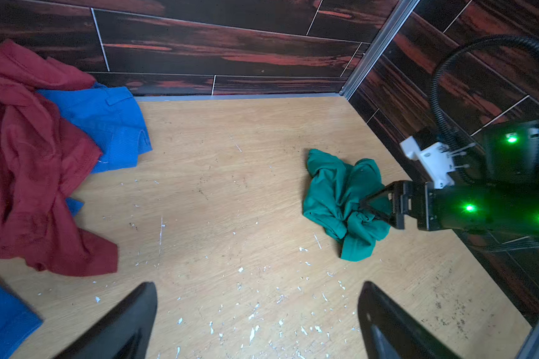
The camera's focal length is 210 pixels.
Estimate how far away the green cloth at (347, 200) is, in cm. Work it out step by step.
Physical size: about 20.5 cm
Opposite edges: (342, 258), (351, 165)
Size in the image = sqrt((351 - 342)^2 + (258 - 165)^2) = 93 px
Depth = focal length * physical size / size in the image = 210 * 20.5 / 93 = 46.3 cm
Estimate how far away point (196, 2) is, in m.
0.381
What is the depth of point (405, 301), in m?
0.391
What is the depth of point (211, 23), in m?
0.419
